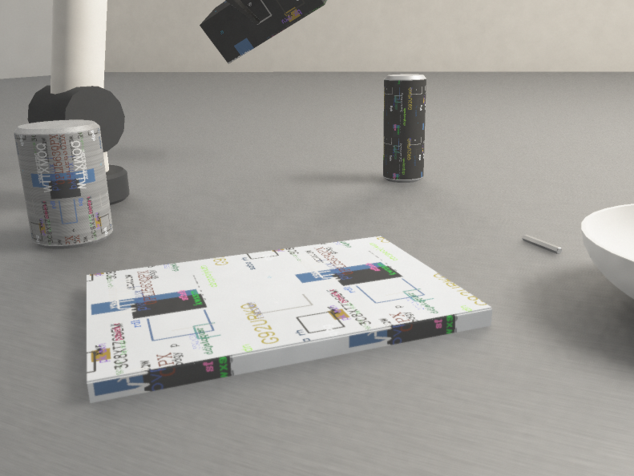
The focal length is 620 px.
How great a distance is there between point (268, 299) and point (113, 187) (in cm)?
38.1

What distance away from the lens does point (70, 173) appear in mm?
556

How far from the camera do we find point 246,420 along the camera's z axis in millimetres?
308

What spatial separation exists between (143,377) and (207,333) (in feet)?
0.169

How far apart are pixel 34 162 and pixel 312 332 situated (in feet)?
1.077

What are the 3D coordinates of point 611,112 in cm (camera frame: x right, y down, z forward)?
(69.9, -29.8, 148.0)

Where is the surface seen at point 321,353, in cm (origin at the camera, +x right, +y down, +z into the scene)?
(0.3, 6.8, 36.5)

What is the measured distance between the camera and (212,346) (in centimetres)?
35.6

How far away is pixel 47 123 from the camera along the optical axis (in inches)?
22.83

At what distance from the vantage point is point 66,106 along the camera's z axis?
2.209 ft

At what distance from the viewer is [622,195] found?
0.720 metres

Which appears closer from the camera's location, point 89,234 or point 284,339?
point 284,339

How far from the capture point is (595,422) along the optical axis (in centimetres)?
29.9

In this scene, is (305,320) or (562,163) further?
(562,163)

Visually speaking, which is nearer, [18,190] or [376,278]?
[376,278]

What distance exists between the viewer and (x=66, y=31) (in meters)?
0.684

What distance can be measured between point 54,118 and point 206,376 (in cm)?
46.3
